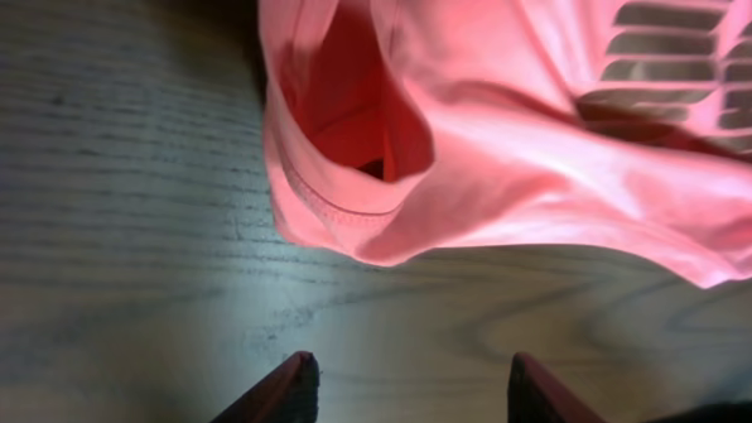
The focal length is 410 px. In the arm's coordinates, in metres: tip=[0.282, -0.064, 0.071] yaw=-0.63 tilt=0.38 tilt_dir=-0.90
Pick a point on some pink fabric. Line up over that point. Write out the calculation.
Pink fabric: at (486, 121)
Going straight down, the gripper lands at: (329, 207)
Error right in the image ~ 0.061 m
Error up in the image ~ 0.031 m
Image right, in the arm's axes = (cos(yaw), sin(yaw)) = (cos(-0.63), sin(-0.63)) = (0.808, -0.589)
Image up, in the arm's axes = (-sin(yaw), cos(yaw)) = (0.589, 0.808)
Move = error right * image right + error up * image up = 0.061 * (0.808, -0.589) + 0.031 * (0.589, 0.808) = (0.068, -0.011) m
Target = tip + move = (0.282, -0.064) + (0.068, -0.011) = (0.350, -0.075) m
Length of the move = sqrt(0.068**2 + (-0.011)**2) = 0.069 m
Lined up to begin with (within 0.02 m)? 0.069 >= 0.02, so no
